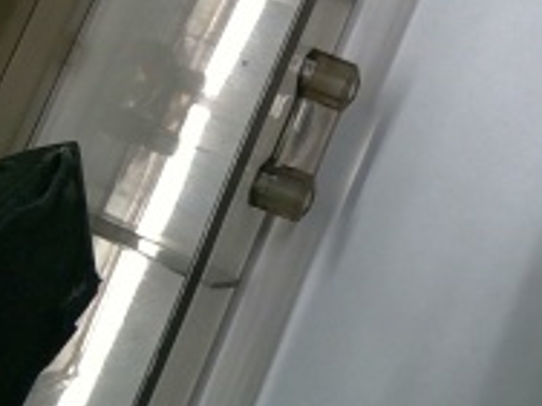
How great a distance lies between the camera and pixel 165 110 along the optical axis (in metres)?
0.159

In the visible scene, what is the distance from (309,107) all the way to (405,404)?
6.7cm

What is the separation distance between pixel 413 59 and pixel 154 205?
2.82 inches

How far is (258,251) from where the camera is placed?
0.148 m

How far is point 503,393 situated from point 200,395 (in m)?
0.067

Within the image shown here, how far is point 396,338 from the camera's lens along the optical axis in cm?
13.7

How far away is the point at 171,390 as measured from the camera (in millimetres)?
151

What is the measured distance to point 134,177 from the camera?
0.523ft

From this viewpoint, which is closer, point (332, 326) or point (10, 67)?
point (332, 326)

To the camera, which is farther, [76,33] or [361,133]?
[76,33]

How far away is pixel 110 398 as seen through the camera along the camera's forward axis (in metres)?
0.155

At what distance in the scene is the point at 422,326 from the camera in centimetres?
13.5

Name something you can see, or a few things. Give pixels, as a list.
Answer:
- clear bar handle (304, 133)

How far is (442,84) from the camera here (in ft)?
0.455

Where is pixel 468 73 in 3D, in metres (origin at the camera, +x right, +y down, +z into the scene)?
(0.045, -0.030, 0.137)

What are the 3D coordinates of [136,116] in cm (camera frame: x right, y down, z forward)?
(-3.3, -2.2, 16.1)
